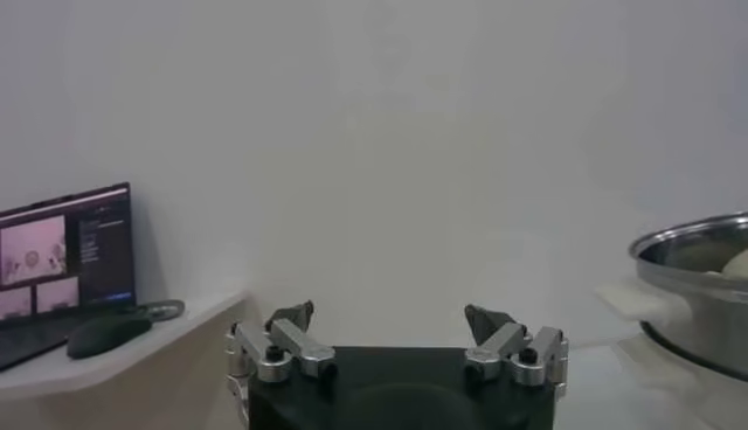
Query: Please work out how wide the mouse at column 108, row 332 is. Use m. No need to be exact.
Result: Something like 0.05 meters.
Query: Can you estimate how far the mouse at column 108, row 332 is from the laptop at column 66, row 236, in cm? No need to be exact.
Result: It's about 41 centimeters.
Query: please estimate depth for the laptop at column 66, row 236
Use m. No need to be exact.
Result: Roughly 0.78 meters.
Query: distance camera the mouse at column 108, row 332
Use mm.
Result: 507 millimeters.
